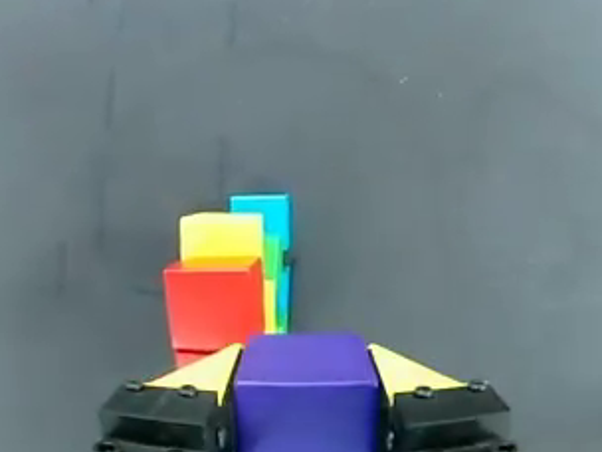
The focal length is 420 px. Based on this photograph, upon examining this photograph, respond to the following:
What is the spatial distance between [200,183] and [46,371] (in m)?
0.196

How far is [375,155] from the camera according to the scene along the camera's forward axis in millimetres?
249

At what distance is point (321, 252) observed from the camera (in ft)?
0.833

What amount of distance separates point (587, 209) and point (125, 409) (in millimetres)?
297

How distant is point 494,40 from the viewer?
242 mm

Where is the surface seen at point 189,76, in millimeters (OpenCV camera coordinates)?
(-73, -96, 250)

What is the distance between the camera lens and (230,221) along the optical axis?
0.558 ft

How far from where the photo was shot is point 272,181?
252 millimetres

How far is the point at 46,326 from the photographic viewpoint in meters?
0.264

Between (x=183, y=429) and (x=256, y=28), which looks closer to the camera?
(x=183, y=429)

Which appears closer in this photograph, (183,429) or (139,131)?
(183,429)

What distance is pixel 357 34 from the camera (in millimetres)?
245

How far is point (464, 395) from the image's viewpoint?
0.255ft

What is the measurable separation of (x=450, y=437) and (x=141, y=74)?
0.875ft

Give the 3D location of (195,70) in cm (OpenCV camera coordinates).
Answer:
(-6.9, -9.9, 25.0)

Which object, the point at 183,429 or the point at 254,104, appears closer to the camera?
the point at 183,429

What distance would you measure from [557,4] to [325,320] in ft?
0.933

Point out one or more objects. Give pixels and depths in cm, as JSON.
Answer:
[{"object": "purple cube", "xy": [305, 403], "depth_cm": 9.0}]
